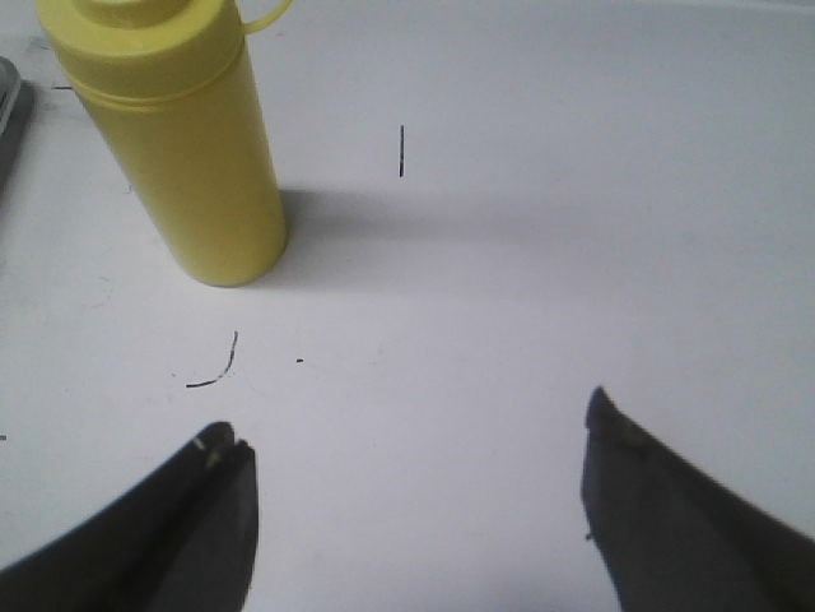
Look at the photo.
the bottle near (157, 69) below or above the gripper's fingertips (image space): above
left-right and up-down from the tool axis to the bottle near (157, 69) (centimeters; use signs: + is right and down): (-8.4, -6.6)
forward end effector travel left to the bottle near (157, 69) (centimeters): 11.8
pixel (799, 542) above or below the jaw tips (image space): below
